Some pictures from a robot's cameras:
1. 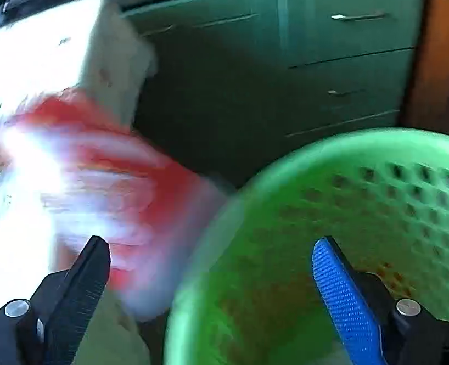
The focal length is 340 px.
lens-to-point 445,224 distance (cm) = 24
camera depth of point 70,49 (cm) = 34
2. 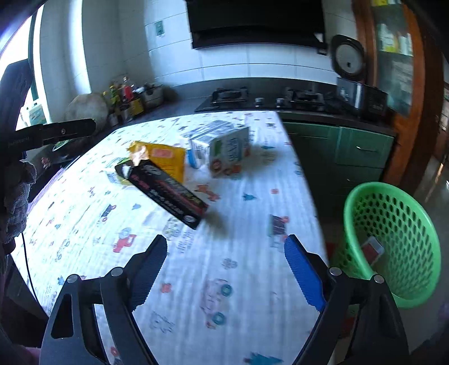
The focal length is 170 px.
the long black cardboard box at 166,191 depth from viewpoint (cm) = 20
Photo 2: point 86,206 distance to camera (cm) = 28
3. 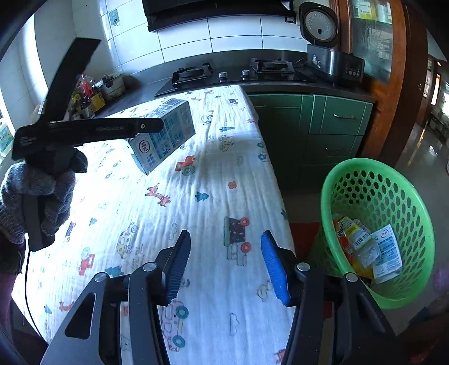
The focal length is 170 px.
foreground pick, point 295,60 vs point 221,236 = point 221,236
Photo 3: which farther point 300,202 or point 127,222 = point 300,202
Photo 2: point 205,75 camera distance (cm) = 103
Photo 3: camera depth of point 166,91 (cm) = 66
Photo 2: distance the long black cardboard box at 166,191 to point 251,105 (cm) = 74
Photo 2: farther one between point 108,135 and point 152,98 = point 152,98
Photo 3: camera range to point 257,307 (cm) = 13
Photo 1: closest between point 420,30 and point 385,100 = point 420,30
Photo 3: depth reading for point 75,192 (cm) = 27
